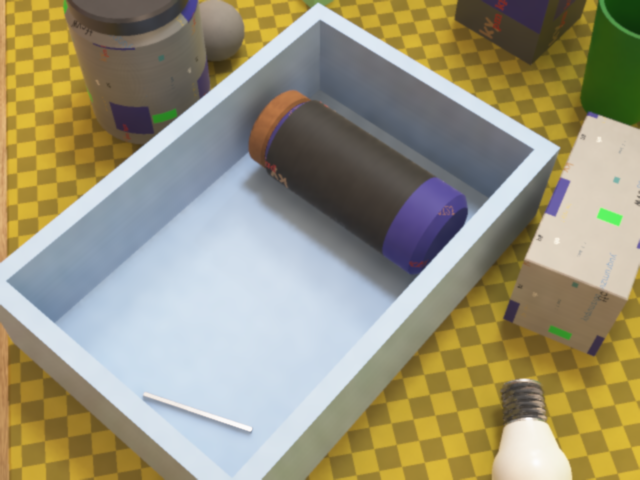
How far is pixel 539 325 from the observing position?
1.915 feet

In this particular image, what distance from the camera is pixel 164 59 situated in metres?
0.604

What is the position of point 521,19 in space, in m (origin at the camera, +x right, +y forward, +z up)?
(0.152, 0.693, 0.166)

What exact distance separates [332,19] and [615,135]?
0.678 ft

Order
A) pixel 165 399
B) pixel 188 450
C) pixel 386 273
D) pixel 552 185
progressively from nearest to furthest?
pixel 188 450, pixel 165 399, pixel 386 273, pixel 552 185

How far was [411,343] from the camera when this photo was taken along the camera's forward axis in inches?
22.05

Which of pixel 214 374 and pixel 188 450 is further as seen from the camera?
pixel 214 374

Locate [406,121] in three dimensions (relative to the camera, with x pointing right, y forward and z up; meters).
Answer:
(0.061, 0.652, 0.084)

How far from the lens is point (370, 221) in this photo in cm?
58.2

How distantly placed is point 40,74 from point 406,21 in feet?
0.958

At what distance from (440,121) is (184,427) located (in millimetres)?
263

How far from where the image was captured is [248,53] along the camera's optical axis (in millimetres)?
725

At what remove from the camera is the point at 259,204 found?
64.3 cm

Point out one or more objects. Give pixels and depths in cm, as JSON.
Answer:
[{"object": "ball", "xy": [221, 29], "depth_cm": 68.5}]

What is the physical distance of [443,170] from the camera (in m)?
0.660

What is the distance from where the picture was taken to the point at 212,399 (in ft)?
1.849

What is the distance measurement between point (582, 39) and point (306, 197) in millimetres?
283

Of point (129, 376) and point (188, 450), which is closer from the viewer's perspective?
point (188, 450)
